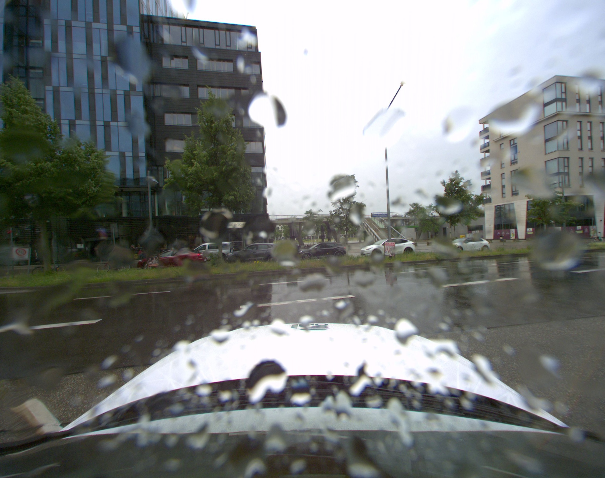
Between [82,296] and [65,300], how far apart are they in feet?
2.19

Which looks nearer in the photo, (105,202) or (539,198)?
(105,202)

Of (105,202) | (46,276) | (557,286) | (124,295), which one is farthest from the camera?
(105,202)

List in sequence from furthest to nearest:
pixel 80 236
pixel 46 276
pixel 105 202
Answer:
pixel 80 236, pixel 105 202, pixel 46 276

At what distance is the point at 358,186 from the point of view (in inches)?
622

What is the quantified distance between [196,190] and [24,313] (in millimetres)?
11233

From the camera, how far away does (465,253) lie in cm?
1643

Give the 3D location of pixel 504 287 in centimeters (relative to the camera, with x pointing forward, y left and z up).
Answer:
(629, -550, -138)

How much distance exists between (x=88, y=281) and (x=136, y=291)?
6.73 feet

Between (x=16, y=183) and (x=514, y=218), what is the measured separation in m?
61.4

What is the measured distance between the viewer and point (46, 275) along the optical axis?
44.0 ft

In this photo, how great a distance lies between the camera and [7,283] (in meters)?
11.1

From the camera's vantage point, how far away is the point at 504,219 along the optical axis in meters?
43.7

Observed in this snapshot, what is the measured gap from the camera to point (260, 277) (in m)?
12.0

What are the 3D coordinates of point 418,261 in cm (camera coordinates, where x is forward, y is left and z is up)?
(1395, -691, -142)

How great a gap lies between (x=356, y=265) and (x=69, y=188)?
18511 mm

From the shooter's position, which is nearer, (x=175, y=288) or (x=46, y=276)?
(x=175, y=288)

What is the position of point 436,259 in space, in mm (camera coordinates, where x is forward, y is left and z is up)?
(14357, -8227, -1380)

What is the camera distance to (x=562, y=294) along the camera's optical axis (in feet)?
17.7

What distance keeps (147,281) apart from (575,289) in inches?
605

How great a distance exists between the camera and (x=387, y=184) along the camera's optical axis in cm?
1470

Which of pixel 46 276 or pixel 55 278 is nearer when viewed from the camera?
pixel 55 278

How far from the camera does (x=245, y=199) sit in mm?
13889
